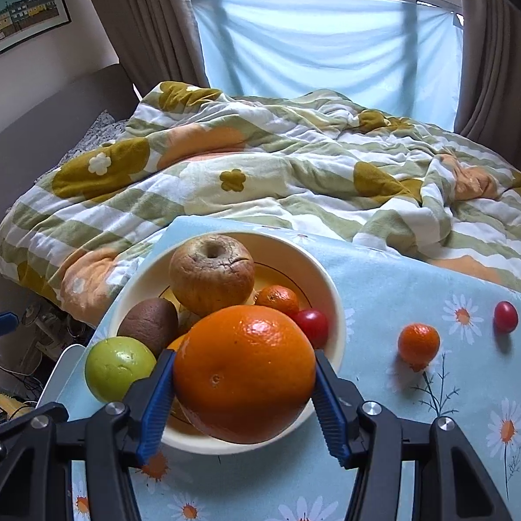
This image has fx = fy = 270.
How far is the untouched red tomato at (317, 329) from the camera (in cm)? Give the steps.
Actual span ≈ 3.0 cm
Endpoints: (303, 310), (326, 341)
Span in pixels = √((326 − 303)² + (341 − 310)²) = 39 px
Depth = focal length × actual span ÷ span in pixels = 270 × 3.0 ÷ 39 = 20.8 cm
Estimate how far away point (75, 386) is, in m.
0.226
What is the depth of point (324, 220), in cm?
52.4
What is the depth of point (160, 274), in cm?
26.5
